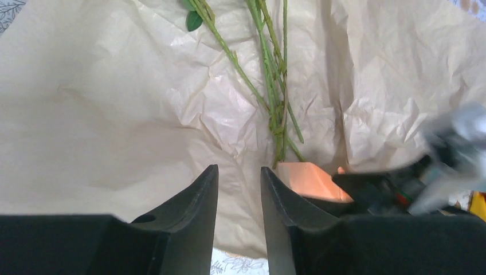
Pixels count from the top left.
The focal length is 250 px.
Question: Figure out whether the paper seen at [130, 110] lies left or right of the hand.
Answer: left

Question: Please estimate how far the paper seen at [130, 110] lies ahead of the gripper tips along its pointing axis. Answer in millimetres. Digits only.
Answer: 116

